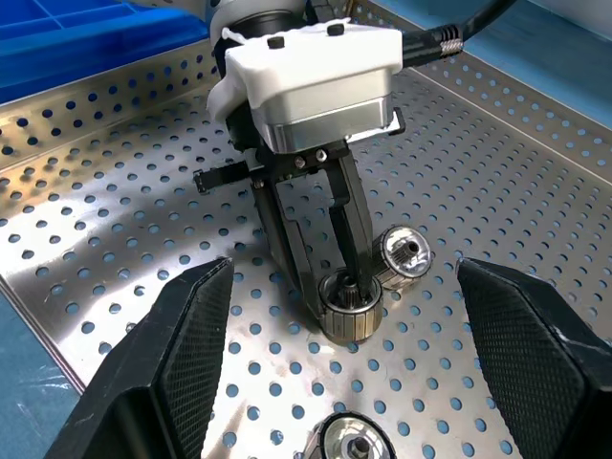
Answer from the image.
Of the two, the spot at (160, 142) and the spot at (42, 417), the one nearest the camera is the spot at (42, 417).
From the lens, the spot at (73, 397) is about 15.6 centimetres away.
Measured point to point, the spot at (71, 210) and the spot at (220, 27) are 14.8 centimetres apart.
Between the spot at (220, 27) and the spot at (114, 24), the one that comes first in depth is the spot at (220, 27).
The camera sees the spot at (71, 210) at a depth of 22.6 centimetres.
